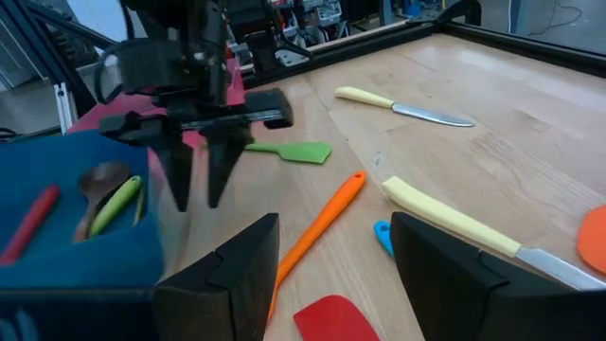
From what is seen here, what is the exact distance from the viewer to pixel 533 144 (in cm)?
28.7

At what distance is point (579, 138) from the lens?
28.0cm

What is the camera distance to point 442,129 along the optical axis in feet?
1.128

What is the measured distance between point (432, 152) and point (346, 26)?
2.084 metres

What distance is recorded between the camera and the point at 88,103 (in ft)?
1.859

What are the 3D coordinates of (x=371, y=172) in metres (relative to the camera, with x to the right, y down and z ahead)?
(0.068, 0.000, 0.309)

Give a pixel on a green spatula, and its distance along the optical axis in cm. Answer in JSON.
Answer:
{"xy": [294, 150], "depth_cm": 37.4}

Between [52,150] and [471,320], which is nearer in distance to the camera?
[471,320]

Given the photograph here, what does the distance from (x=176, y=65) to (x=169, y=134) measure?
0.262 feet

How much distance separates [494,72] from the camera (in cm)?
43.0

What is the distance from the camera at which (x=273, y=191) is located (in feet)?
1.056

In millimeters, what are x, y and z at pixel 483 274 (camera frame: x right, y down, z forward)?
(37, 21, 63)

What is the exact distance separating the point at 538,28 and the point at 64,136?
3676 millimetres

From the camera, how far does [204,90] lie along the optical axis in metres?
0.264

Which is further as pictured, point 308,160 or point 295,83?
point 295,83

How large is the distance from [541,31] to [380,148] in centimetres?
342.2

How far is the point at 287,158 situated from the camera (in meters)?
0.363

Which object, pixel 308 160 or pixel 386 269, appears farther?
pixel 308 160
